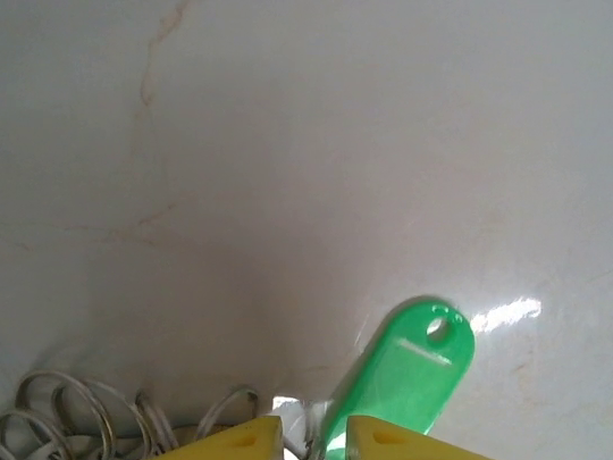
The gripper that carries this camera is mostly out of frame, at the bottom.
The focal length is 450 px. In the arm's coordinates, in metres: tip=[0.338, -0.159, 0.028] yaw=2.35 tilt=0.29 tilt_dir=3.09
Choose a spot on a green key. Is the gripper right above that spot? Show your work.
Green key: pixel (403, 375)
Spot straight below the gripper: (307, 418)
Offset right in the picture ≈ 0.021 m
Offset up in the picture ≈ 0.010 m
Picture right, in the arm's axes = (cos(yaw), sin(yaw)) = (cos(2.35), sin(2.35)) = (-0.703, 0.711)
Picture up, in the arm's axes = (-sin(yaw), cos(yaw)) = (-0.711, -0.703)
Move = offset right × picture right + offset up × picture up = 0.021 × (-0.703, 0.711) + 0.010 × (-0.711, -0.703) = (-0.022, 0.008) m
Target = tip + move = (0.338, -0.159) + (-0.022, 0.008) = (0.316, -0.151) m
Distance to move = √((-0.022)² + 0.008²) = 0.023 m
Lined up (within 0.02 m)? 0.023 ≥ 0.02, so no
